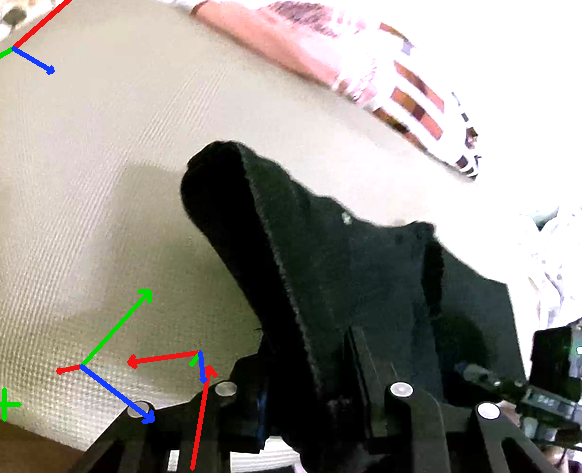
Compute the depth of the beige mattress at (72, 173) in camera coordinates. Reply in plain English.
The depth of the beige mattress at (72, 173) is 16.6 centimetres.

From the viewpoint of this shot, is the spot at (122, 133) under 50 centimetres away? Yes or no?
Yes.

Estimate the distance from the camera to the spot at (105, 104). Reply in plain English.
The spot at (105, 104) lies at roughly 21.0 centimetres from the camera.

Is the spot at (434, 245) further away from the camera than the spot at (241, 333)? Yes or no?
Yes.

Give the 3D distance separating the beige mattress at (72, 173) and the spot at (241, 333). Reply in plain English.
The distance of the beige mattress at (72, 173) from the spot at (241, 333) is about 16.8 centimetres.

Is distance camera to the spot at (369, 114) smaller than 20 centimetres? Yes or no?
No.

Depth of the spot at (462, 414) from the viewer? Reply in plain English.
The range from the camera to the spot at (462, 414) is 6.2 centimetres.

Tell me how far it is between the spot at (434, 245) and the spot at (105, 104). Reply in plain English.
The direct distance between the spot at (434, 245) and the spot at (105, 104) works out to 39.4 centimetres.

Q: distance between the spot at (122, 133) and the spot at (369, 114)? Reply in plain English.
The distance separating the spot at (122, 133) and the spot at (369, 114) is roughly 42.3 centimetres.

